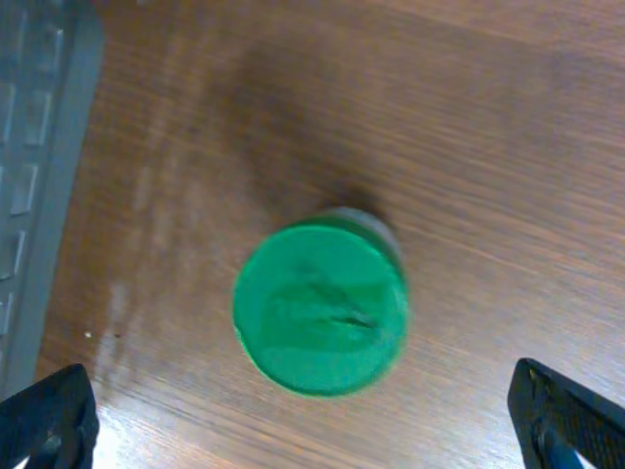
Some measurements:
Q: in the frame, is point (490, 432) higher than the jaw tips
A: No
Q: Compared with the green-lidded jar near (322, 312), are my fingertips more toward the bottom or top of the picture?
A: Bottom
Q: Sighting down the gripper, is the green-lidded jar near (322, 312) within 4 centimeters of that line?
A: Yes
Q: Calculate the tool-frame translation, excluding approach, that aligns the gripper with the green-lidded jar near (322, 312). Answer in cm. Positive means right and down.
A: [0.7, 2.1]
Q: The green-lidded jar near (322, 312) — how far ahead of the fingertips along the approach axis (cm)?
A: 5.6
